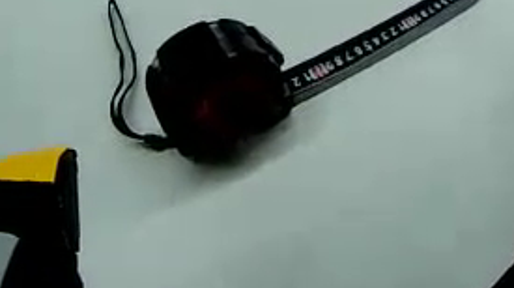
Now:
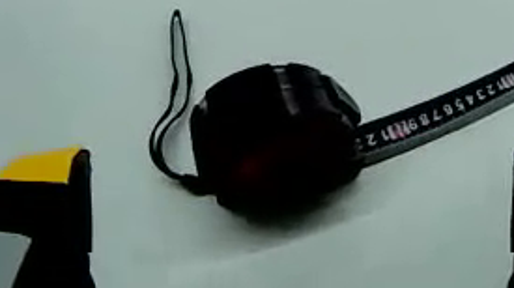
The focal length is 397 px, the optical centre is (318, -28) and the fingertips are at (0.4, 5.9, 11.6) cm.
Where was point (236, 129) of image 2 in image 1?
[189, 77]
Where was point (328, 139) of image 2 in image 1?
[261, 77]
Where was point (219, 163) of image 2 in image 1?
[177, 112]
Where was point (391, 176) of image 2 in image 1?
[319, 111]
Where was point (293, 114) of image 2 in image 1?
[231, 56]
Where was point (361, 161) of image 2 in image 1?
[291, 100]
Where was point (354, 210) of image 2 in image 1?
[292, 144]
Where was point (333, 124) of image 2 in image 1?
[264, 63]
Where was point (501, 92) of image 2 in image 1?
[403, 32]
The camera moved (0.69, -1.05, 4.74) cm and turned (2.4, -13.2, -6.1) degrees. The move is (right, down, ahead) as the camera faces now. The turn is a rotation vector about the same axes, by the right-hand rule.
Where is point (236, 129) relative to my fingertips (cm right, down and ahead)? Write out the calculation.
In image 1: (189, 77)
Lens distortion: too large to triangulate
Depth by eye ≈ 16.5 cm
Right of the camera ≈ -3.7 cm
Down from the camera ≈ 7.0 cm
Offset = (right, down, depth) − fingertips = (-3.7, 7.0, 16.5) − (0.4, 5.9, 11.6) = (-4.1, 1.1, 4.9) cm
Between the fingers? no
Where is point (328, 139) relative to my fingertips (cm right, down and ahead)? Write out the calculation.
In image 1: (261, 77)
Lens distortion: too large to triangulate
Depth by eye ≈ 17.9 cm
Right of the camera ≈ 0.5 cm
Down from the camera ≈ 8.0 cm
Offset = (right, down, depth) − fingertips = (0.5, 8.0, 17.9) − (0.4, 5.9, 11.6) = (0.1, 2.1, 6.3) cm
Between the fingers? no
